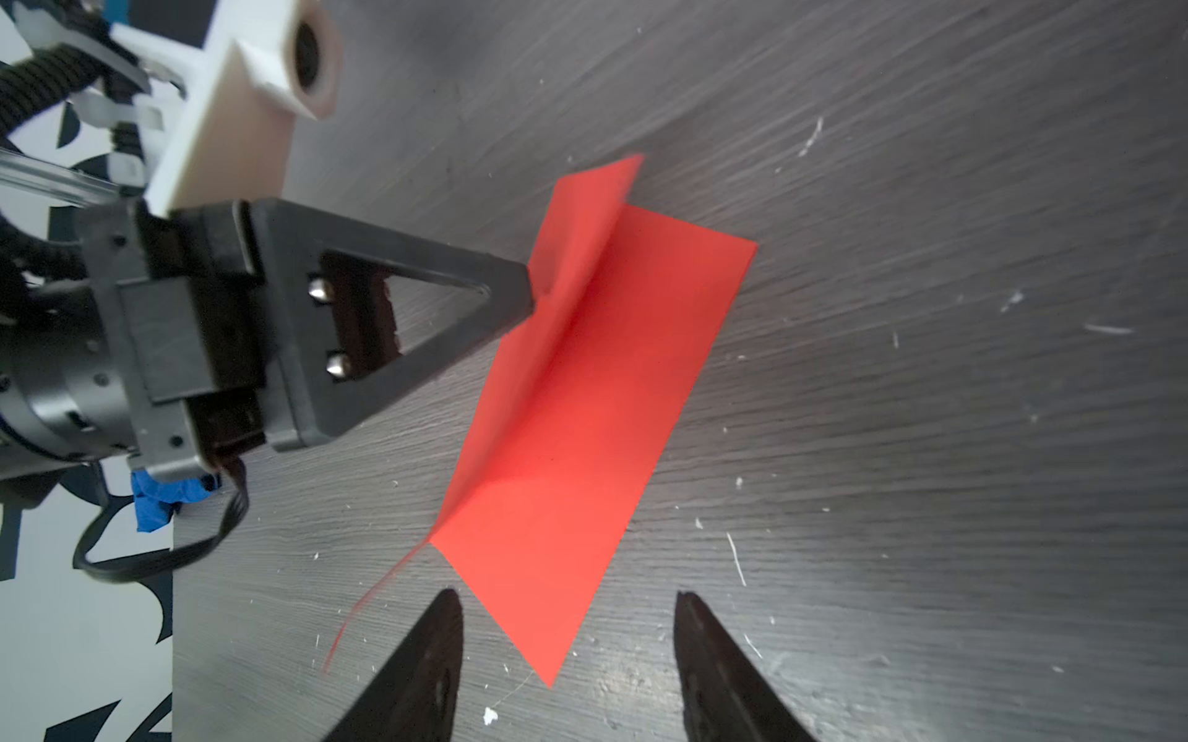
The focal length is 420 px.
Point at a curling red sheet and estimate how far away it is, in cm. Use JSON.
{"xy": [637, 279], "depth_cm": 17.1}
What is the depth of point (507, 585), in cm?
20.4
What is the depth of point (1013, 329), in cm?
10.9
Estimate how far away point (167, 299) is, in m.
0.101
